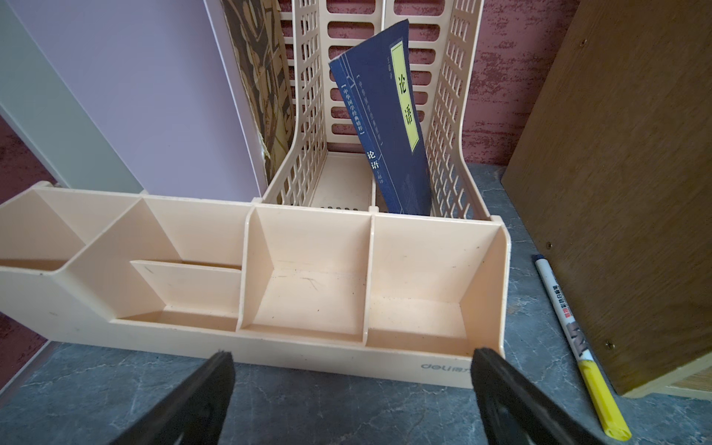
Q1. What's the along-axis gap between the gripper tips and the yellow-capped marker near (577, 347) (millimetres)? Reply in plain English.
A1. 66 millimeters or so.

Q2. Compute the lateral displacement of the yellow-capped marker near (577, 347) from the center of the fingertips. [millimetres] Reply in plain English.
A2. Roughly 170 millimeters to the right.

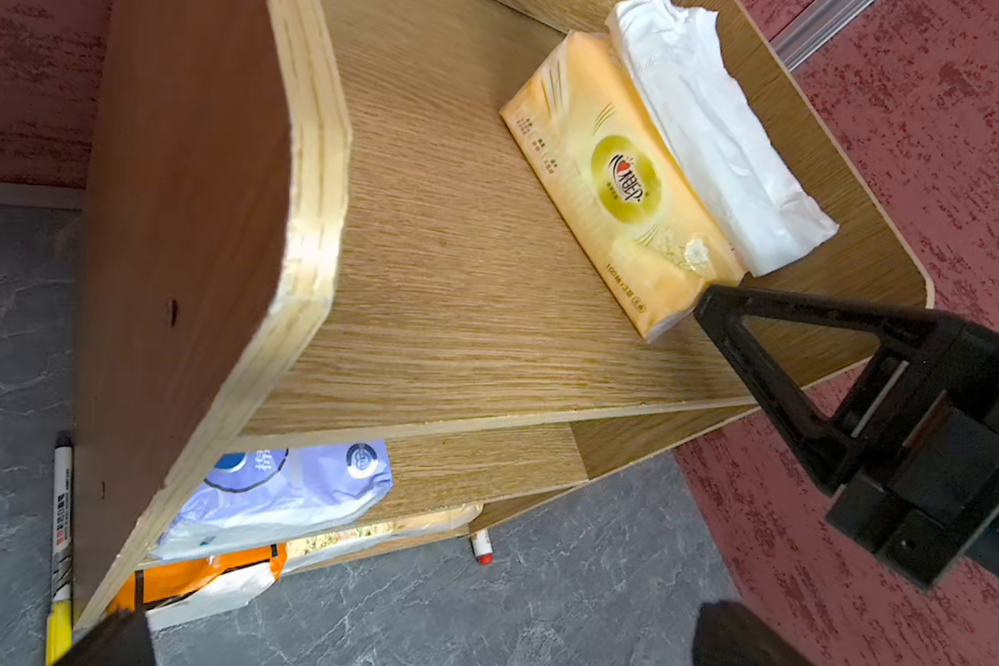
Q3. What's the along-axis gap between the gripper tips and the purple tissue pack near (286, 488) (millimetres)? Reply in plain English.
A3. 121 millimeters or so.

Q4. Compute the lateral displacement of the marker near (60, 520) from the center of the fingertips. [millimetres] Reply in plain English.
A4. Roughly 240 millimeters to the left.

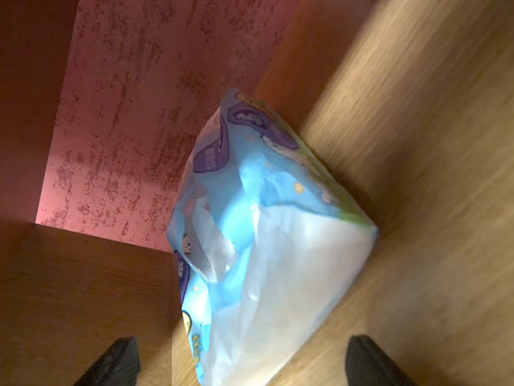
Q5. What's the along-axis gap between the gripper tips and the light blue pack near (260, 238) (millimetres)? Reply in plain English.
A5. 19 millimeters or so.

Q6. Compute the lateral displacement of the light blue pack near (260, 238) from the center of the fingertips. [millimetres] Reply in plain English.
A6. Roughly 7 millimeters to the right.

